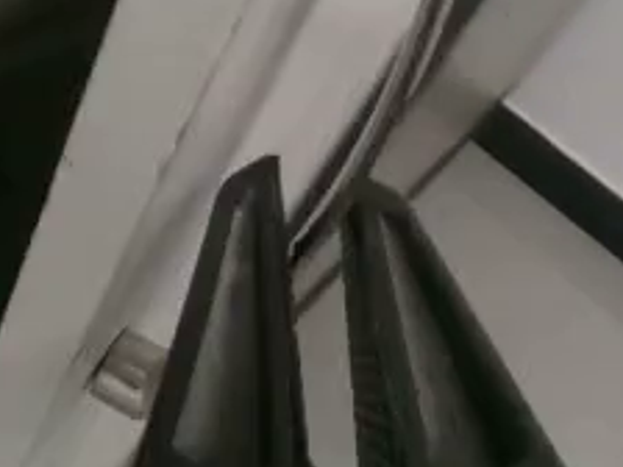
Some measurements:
**Question:** From where this photo was taken, how far away is pixel (543, 176)?
**Answer:** 108.8 cm.

**Question:** Judge whether pixel (577, 418) lies more than 200 cm away from the camera.
**Answer:** No.

**Question:** I need to know: is pixel (479, 251) over 190 cm from the camera?
**Answer:** No.

**Question:** Checking: how far is pixel (552, 237) from my camera right now?
**Answer:** 109.0 cm.

**Question:** Using depth, how far is pixel (543, 176) from pixel (479, 251)?
**Answer:** 12.3 cm.

**Question:** Distance of pixel (552, 237) relative to pixel (577, 418)?
**Answer:** 22.2 cm.

